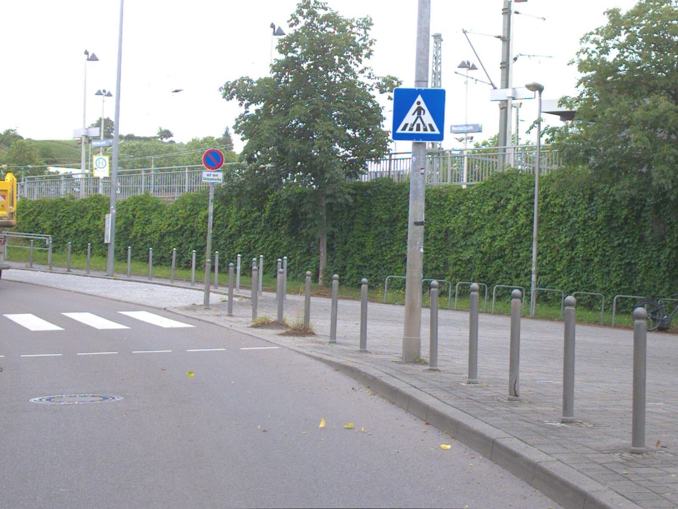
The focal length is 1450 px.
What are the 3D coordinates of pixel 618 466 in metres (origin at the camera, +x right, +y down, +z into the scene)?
(1.69, 1.27, 8.79)

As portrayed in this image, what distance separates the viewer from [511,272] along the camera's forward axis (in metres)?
42.6

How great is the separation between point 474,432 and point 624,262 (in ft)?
99.8

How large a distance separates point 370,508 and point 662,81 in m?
29.3

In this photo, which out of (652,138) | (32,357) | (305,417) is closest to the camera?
(305,417)

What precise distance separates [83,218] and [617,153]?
83.8ft

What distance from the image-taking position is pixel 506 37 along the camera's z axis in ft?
178

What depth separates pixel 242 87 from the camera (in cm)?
4415

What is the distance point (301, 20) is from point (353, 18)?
79.3 inches

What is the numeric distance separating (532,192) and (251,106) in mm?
8976

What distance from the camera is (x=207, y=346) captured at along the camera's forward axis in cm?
1929

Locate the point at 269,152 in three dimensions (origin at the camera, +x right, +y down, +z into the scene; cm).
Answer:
(-220, -320, 4591)

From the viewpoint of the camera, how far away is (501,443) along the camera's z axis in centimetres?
979

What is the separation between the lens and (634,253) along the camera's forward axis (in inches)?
1570

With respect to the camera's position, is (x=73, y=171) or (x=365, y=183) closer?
(x=365, y=183)

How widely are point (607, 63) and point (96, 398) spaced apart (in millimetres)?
25234

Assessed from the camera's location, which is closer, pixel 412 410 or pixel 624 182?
pixel 412 410

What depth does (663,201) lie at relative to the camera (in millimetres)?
39438

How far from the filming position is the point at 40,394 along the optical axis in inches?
550

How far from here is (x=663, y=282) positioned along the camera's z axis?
1543 inches

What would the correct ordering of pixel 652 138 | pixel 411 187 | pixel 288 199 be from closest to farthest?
pixel 652 138
pixel 411 187
pixel 288 199

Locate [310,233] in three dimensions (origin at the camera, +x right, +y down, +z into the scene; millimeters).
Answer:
(-954, -682, 48111)
